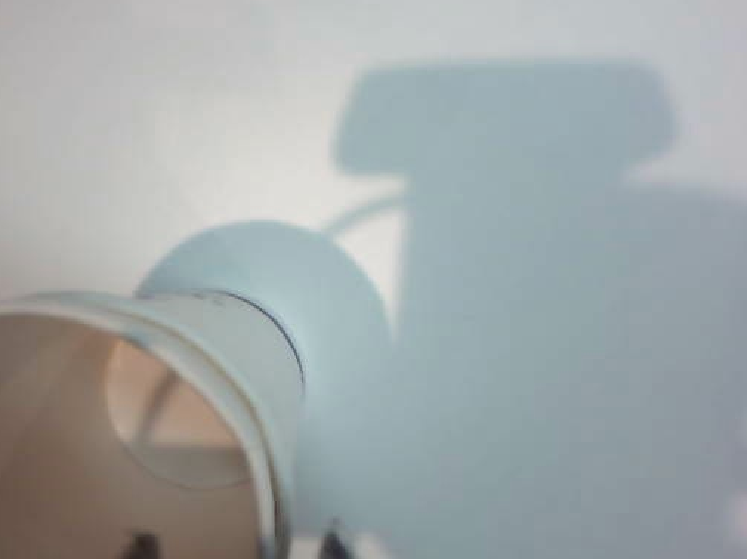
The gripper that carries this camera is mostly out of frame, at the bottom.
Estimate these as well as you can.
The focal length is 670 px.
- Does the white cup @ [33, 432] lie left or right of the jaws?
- The answer is left.
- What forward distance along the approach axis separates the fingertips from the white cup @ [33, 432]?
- That'd be 1.8 inches.
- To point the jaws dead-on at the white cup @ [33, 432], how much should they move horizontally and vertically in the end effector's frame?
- Shift 2.0 inches left and 1.0 inches down.
